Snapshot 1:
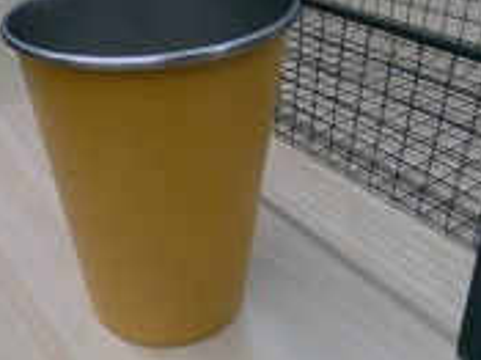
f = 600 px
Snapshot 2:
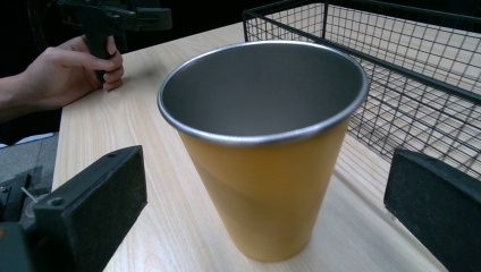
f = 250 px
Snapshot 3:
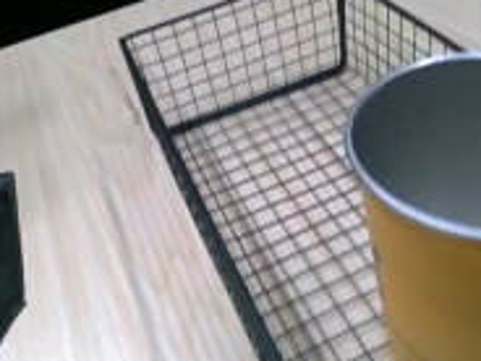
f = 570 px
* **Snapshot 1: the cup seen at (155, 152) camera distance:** 156 mm.
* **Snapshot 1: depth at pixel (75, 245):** 196 mm.
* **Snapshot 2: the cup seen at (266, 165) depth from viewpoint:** 83 mm.
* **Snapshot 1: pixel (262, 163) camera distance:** 191 mm.
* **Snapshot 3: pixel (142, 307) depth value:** 285 mm.
